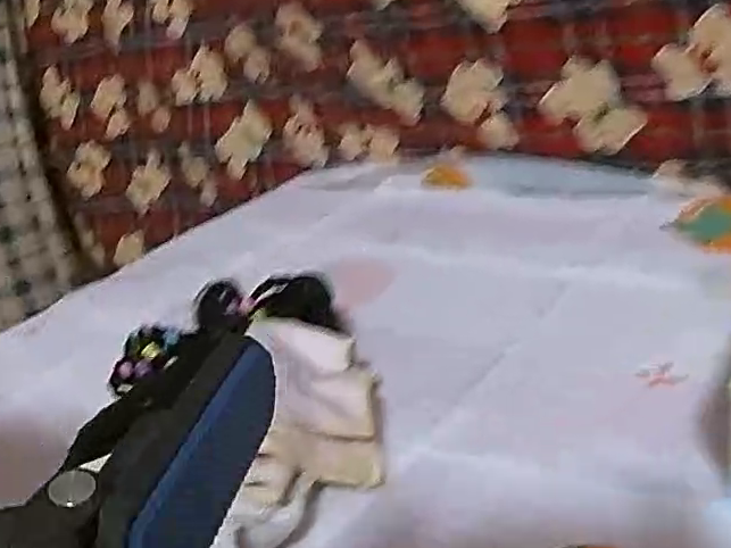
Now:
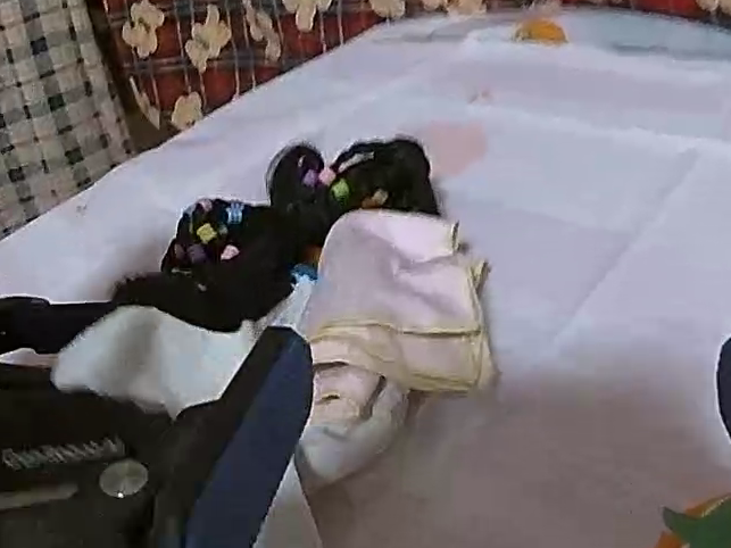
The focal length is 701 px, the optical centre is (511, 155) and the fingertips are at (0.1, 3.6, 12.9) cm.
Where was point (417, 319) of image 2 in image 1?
[324, 422]
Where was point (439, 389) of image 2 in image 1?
[340, 480]
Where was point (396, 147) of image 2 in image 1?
[302, 281]
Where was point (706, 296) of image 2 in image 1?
[563, 396]
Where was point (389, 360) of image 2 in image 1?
[302, 454]
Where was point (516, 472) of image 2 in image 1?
[398, 538]
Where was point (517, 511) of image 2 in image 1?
out of view
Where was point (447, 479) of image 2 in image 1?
[343, 546]
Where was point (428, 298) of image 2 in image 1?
[332, 405]
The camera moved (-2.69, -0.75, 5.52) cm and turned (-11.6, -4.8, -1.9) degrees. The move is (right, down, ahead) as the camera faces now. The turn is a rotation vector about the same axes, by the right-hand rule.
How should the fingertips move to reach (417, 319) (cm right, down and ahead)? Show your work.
Match in image 1: (324, 422)
Lens distortion: too large to triangulate
Estimated depth ≈ 21.1 cm
Right of the camera ≈ -2.9 cm
Down from the camera ≈ 5.1 cm
Offset = (right, down, depth) - fingertips = (-2.9, 5.1, 21.1) - (0.1, 3.6, 12.9) = (-3.0, 1.5, 8.2) cm
Would closing now pinch that exact spot? no
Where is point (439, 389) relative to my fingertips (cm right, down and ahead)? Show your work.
Match in image 1: (340, 480)
Lens distortion: too large to triangulate
Estimated depth ≈ 21.1 cm
Right of the camera ≈ -2.3 cm
Down from the camera ≈ 7.4 cm
Offset = (right, down, depth) - fingertips = (-2.3, 7.4, 21.1) - (0.1, 3.6, 12.9) = (-2.4, 3.8, 8.2) cm
Would closing now pinch that exact spot? no
